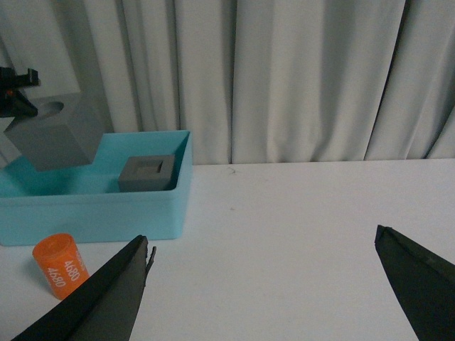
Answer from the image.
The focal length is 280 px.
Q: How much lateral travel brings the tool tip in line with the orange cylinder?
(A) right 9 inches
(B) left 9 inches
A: (B) left 9 inches
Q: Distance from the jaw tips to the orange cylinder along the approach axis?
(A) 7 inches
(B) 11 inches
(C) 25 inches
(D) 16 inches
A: (A) 7 inches
